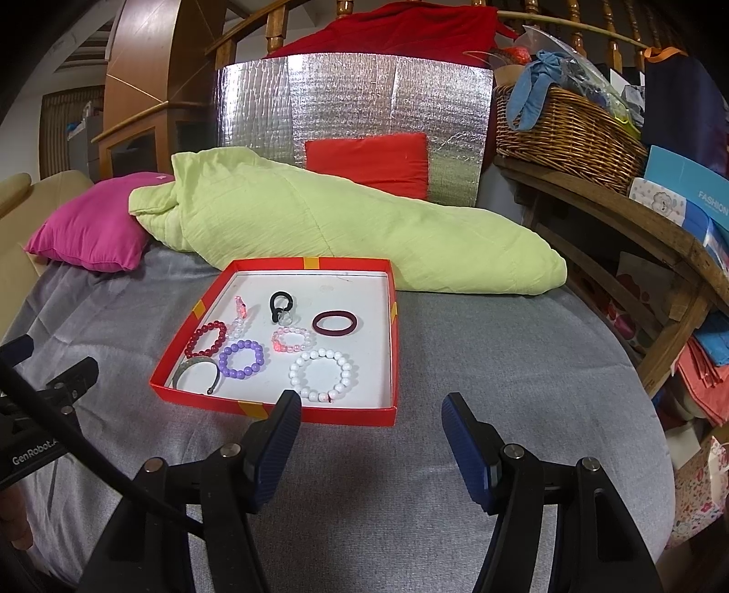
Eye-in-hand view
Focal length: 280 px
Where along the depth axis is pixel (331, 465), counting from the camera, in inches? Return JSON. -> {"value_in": 8.4}
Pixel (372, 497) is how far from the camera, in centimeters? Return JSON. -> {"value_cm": 19.1}
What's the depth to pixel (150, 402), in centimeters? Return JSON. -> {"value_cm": 23.7}
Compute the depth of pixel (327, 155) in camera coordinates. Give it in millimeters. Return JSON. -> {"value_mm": 809}
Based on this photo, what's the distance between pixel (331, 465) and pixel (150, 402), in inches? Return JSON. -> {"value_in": 8.7}
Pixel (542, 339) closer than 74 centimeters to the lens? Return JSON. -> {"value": true}
